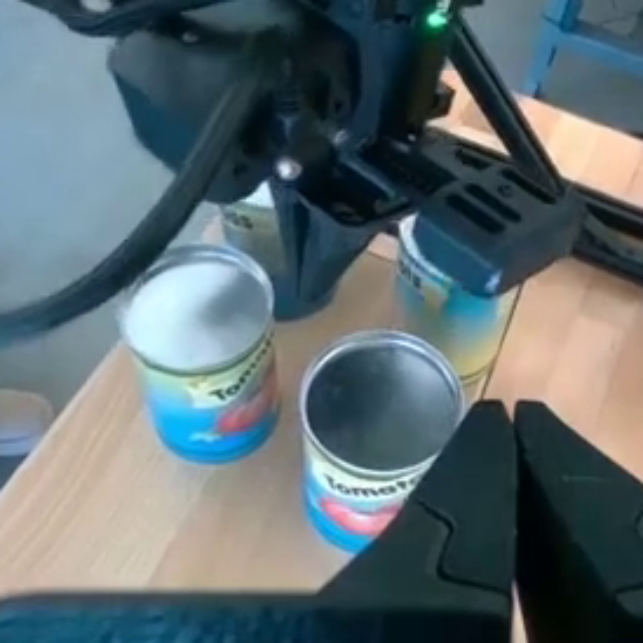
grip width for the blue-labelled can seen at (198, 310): 57 millimetres.
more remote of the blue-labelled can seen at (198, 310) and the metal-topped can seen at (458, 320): The metal-topped can.
